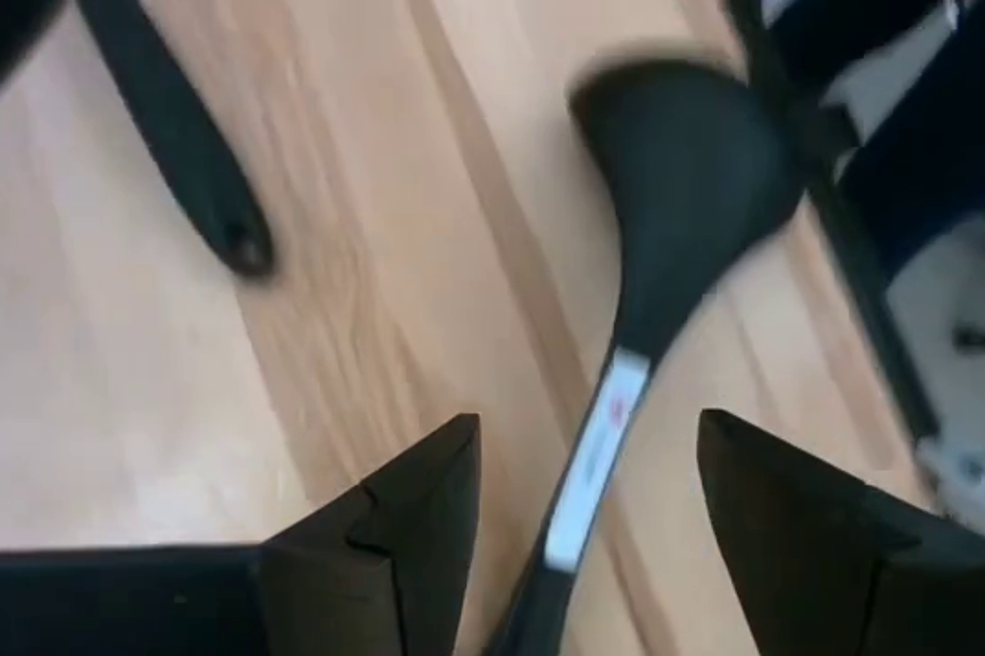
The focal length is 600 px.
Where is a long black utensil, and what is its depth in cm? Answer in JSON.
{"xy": [195, 158], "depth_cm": 19.7}
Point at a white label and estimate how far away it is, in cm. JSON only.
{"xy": [623, 383], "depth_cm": 19.2}
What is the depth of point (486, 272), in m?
0.224
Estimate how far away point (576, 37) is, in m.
0.255
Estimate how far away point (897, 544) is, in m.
0.060
